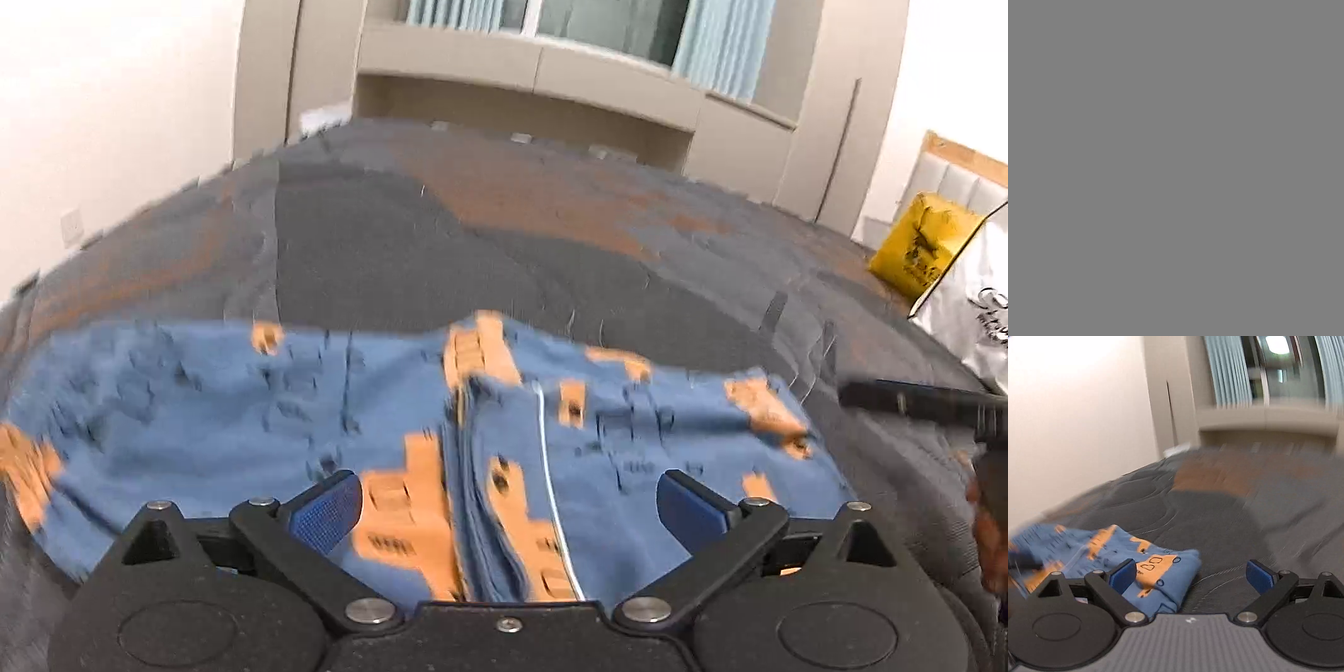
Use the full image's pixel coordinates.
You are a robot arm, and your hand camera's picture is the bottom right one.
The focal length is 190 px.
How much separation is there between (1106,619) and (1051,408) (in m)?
1.680

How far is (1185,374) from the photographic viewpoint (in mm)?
1656

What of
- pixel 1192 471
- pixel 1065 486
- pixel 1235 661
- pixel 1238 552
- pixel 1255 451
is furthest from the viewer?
pixel 1065 486

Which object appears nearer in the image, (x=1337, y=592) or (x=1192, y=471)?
(x=1337, y=592)

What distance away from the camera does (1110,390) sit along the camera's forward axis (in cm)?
154.6

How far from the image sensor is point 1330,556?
0.194m

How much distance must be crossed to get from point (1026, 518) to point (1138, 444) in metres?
1.295

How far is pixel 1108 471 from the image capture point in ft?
5.518

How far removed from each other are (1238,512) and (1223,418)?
159.0cm

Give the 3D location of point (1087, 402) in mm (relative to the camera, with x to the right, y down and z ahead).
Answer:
(-793, -904, 1393)

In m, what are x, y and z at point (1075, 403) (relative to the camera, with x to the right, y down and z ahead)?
(-0.866, -0.860, 1.305)

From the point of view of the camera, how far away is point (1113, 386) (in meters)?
1.556

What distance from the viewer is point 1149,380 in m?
1.893

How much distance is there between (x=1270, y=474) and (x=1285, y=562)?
1.380 feet

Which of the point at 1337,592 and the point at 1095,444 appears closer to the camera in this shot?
the point at 1337,592

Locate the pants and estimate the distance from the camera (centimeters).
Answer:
(1164, 569), 20.4 centimeters

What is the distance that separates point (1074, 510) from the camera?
21.98 inches

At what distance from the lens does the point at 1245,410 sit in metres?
1.525
